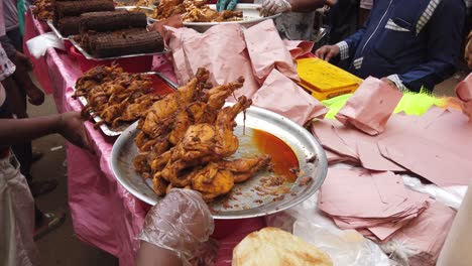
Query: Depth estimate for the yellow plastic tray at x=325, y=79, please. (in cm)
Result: 166.9
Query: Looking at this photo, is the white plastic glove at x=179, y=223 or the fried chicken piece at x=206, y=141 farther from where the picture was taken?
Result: fried chicken piece
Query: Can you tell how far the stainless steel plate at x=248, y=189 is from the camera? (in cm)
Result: 109.7
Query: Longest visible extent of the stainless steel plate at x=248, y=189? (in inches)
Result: 18.0
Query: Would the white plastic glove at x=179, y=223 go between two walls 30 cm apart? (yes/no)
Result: Yes.
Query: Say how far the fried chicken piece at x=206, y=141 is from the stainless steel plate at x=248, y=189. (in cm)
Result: 14.0
